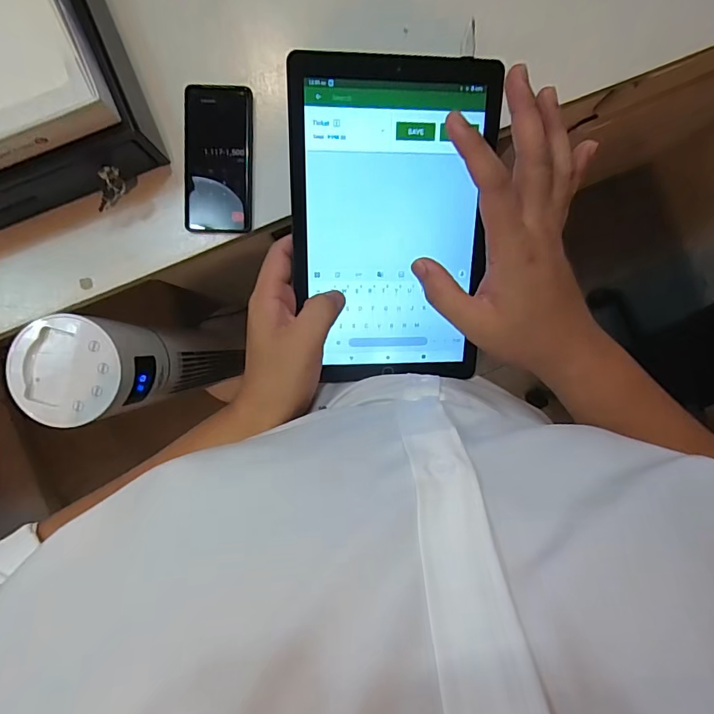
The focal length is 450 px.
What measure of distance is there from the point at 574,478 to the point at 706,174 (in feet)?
4.80

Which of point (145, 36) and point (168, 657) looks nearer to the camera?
point (168, 657)

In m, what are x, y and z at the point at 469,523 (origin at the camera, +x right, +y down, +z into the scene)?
(0.046, 0.068, 0.184)

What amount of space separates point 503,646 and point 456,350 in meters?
0.28

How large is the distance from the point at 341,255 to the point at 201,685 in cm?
29.1

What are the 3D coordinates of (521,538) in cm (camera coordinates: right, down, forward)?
(6.5, 7.1, 17.7)

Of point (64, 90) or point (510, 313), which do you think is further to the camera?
point (64, 90)

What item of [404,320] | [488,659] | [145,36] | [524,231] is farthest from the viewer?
[145,36]

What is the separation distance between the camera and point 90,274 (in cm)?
54.1

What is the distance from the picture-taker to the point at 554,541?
175 mm

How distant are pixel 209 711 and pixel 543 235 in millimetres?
293

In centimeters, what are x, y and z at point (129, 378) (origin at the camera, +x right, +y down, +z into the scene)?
(-27.7, 2.6, 54.8)

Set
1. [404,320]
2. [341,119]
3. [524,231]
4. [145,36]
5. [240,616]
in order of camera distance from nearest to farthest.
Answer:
[240,616] < [524,231] < [341,119] < [404,320] < [145,36]

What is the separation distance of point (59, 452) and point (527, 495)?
145.0cm

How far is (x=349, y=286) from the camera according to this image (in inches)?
14.60

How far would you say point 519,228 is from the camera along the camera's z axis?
27.7cm

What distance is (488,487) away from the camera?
0.20m

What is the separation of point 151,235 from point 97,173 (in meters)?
0.08

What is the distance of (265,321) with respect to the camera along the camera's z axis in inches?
13.18

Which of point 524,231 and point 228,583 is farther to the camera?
point 524,231

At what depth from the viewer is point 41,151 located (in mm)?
424

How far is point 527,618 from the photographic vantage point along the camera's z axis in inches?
5.77

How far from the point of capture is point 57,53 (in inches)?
15.34
